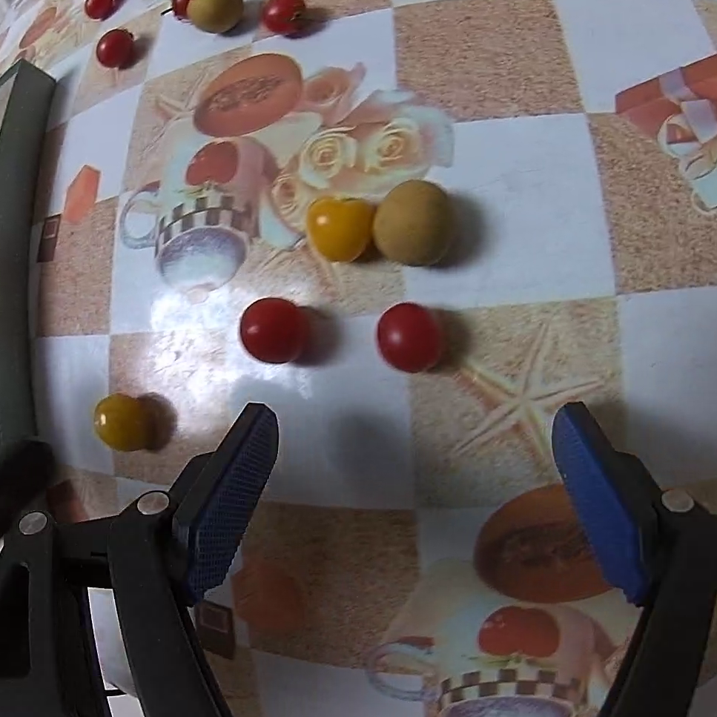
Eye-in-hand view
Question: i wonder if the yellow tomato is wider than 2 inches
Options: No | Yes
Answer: No

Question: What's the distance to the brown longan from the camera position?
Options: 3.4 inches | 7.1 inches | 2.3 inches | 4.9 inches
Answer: 4.9 inches

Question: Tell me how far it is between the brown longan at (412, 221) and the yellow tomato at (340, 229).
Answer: 0.9 inches

